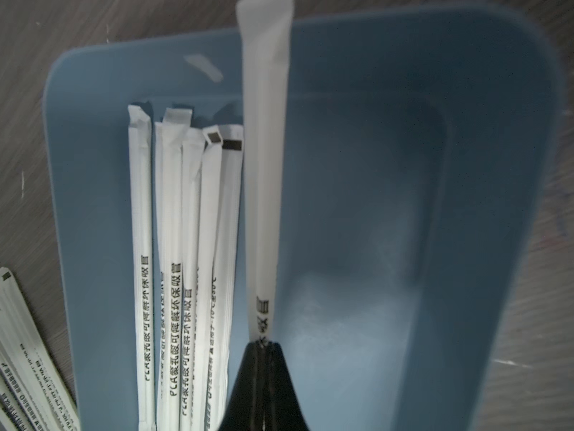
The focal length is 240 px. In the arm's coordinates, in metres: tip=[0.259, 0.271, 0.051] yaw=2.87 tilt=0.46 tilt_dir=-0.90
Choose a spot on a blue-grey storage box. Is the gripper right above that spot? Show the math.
Blue-grey storage box: at (425, 92)
Going straight down, the gripper lands at: (298, 305)
Error right in the picture: about 0.048 m
Error up in the picture: about 0.093 m
Picture right, in the arm's axes = (cos(yaw), sin(yaw)) = (cos(2.87), sin(2.87)) = (-0.963, 0.268)
Picture up, in the arm's axes = (-sin(yaw), cos(yaw)) = (-0.268, -0.963)
Move = error right * picture right + error up * picture up = 0.048 * (-0.963, 0.268) + 0.093 * (-0.268, -0.963) = (-0.071, -0.077) m
Goal = tip + move = (0.259, 0.271) + (-0.071, -0.077) = (0.188, 0.194) m
Length of the move = sqrt((-0.071)^2 + (-0.077)^2) = 0.105 m
Lined up (within 0.02 m)? 0.105 >= 0.02, so no
